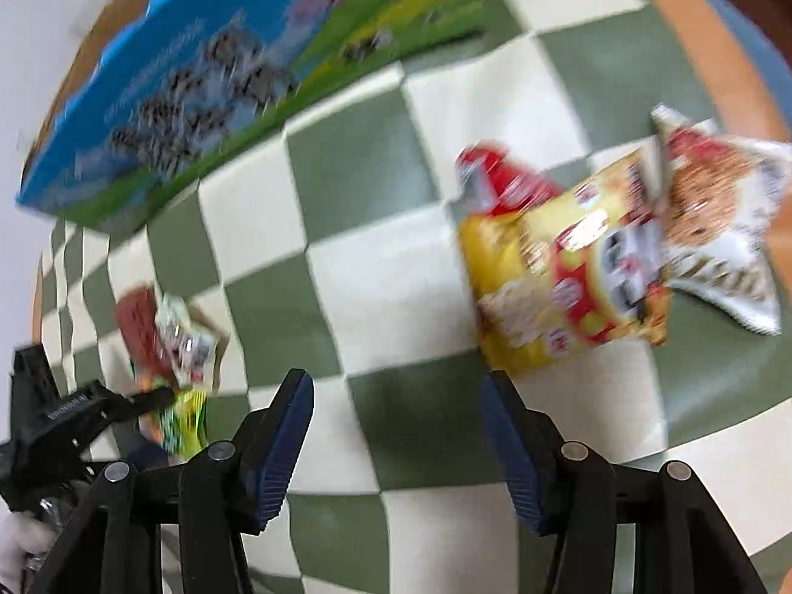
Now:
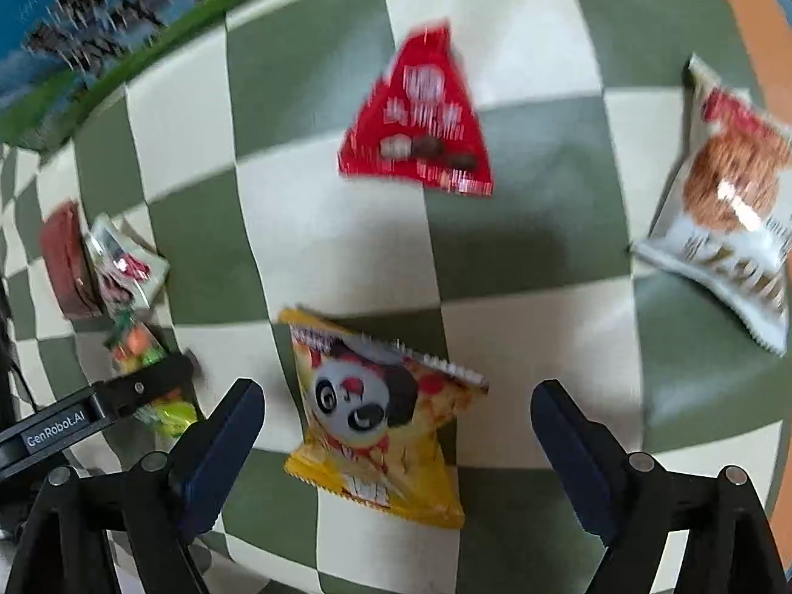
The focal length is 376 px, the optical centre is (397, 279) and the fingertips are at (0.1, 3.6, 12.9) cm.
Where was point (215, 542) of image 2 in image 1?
[287, 589]
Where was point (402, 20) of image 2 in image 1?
[424, 120]
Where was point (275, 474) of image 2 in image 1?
[345, 519]
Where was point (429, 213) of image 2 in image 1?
[470, 273]
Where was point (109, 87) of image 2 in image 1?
[181, 185]
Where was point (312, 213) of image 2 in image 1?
[375, 284]
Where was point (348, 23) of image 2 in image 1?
[382, 126]
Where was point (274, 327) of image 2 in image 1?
[348, 380]
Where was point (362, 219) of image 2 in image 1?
[417, 284]
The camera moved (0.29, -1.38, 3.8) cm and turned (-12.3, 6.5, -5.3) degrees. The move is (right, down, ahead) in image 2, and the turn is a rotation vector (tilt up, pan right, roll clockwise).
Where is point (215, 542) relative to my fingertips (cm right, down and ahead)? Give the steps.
Match in image 1: (287, 589)
Lens distortion: too large to triangulate
Estimated depth ~ 22.6 cm
Right of the camera ~ -15.2 cm
Down from the camera ~ 21.9 cm
From the fingertips = (right, down, depth) - fingertips = (-15.2, 21.9, 22.6) - (0.1, 3.6, 12.9) = (-15.3, 18.3, 9.7) cm
Between the fingers? no
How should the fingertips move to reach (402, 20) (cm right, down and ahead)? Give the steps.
Match in image 1: (424, 120)
Lens distortion: too large to triangulate
Estimated depth ~ 12.9 cm
Right of the camera ~ 0.2 cm
Down from the camera ~ -10.8 cm
From the fingertips = (right, down, depth) - fingertips = (0.2, -10.8, 12.9) - (0.1, 3.6, 12.9) = (0.1, -14.4, 0.0) cm
Between the fingers? no
